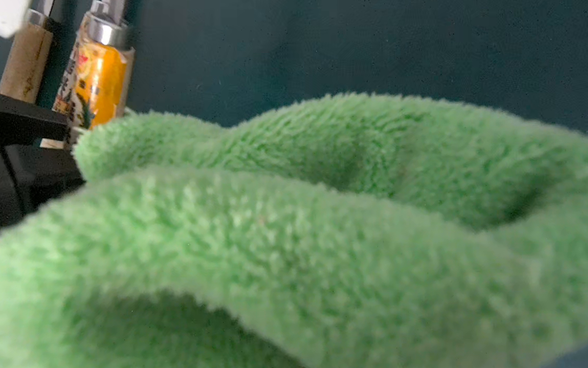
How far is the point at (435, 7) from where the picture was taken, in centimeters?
That's 18.6 cm.
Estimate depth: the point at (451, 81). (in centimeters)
About 18.4 cm from the camera.
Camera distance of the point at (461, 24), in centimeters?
Roughly 18.3 cm.
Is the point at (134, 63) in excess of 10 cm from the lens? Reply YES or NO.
YES
